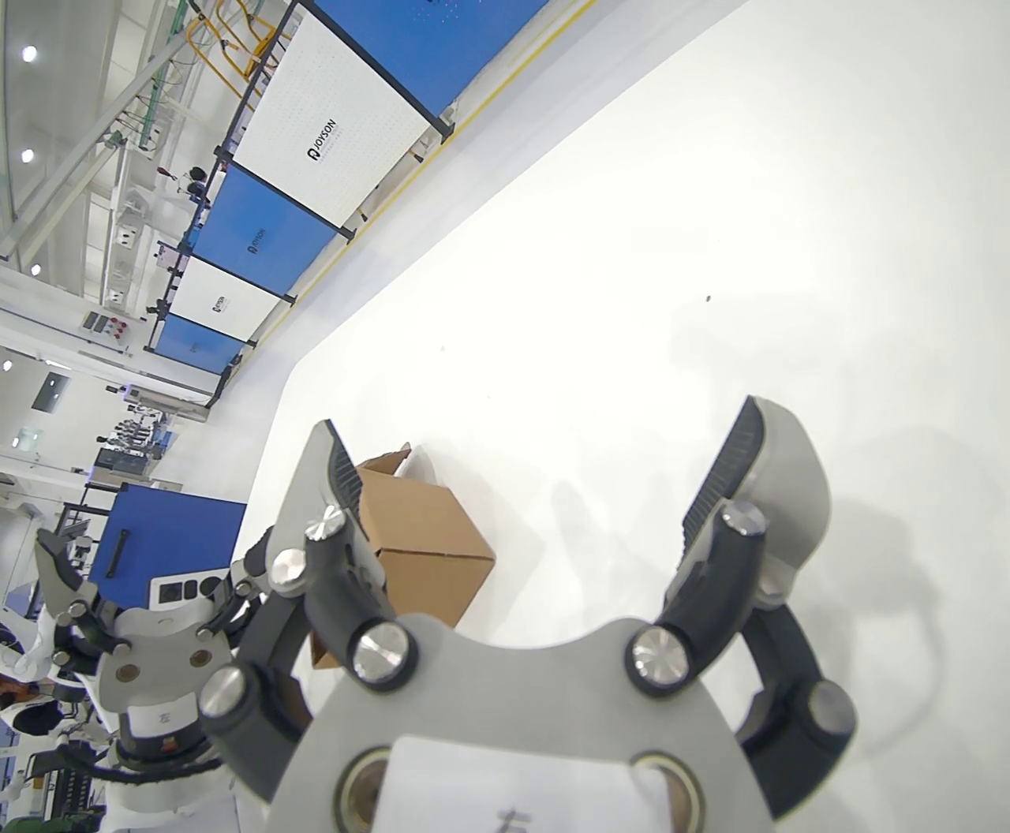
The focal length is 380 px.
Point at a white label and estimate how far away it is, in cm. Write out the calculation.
Pixel: (436, 788)
Opposite edges: (383, 784), (665, 784)
Size in pixels = 665 - 383 = 282 px
True size ≈ 3.5 cm
Depth = focal length * true size / size in pixels = 380 * 3.5 / 282 = 4.7 cm
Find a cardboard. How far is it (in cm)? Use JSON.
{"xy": [432, 554], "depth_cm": 20.5}
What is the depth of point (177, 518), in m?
1.11
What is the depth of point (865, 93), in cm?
19.1
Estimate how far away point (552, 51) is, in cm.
219.4
